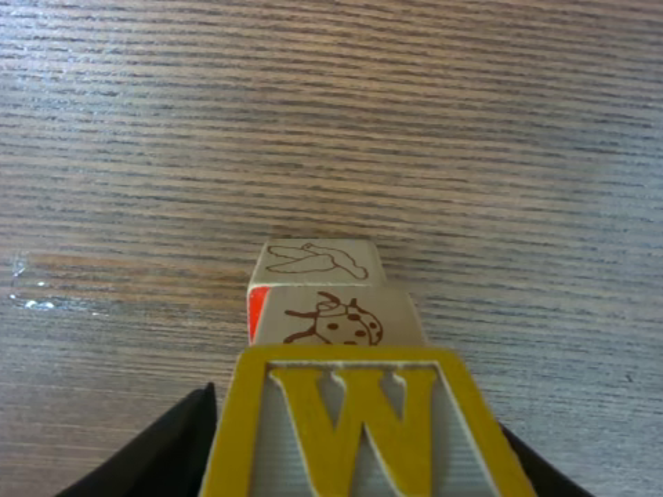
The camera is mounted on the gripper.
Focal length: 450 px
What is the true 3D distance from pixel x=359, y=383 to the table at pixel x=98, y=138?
90 mm
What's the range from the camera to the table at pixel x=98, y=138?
111 mm
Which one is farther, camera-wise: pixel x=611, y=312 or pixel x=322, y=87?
pixel x=611, y=312
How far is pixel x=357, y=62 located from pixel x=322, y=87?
10 mm
